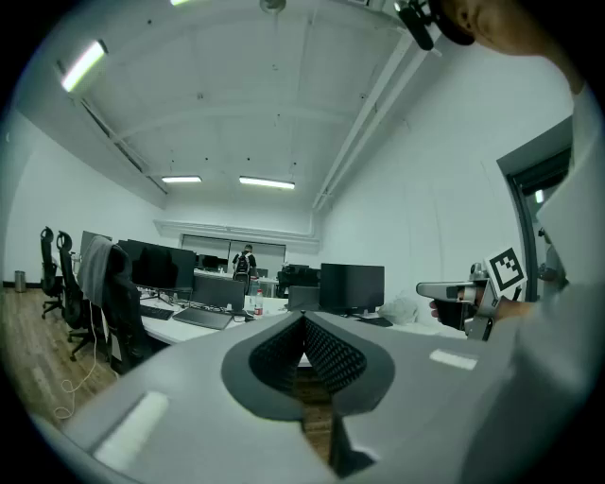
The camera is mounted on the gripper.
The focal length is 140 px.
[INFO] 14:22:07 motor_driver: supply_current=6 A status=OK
Q: I need the actual distance from pixel 236,154 to pixel 388,281, not the on-screen one. Measure in m.
A: Somewhere around 3.65 m.
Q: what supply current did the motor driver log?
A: 6 A
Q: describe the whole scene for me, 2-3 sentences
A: A fisheye view looks past dark gripper jaws into a white-walled room with desks, monitors and black office chairs on a wood-look floor. Someone stands in the background, and another person is partly visible close by on the right, near a device with a black and white square marker. Bright strip lights hang from the high ceiling.
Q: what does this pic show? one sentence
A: A wide-angle view from a gripper in a workspace with desks, computer monitors and chairs, with one person in the background and another partly in view up close.
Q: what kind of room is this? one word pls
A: Office
Q: Between pixel 367,288 and the point @ 244,260, what's the distance? Measure in m.
A: Close to 2.57 m.
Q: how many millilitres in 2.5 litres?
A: 2.5 litres is 2500 millilitres.
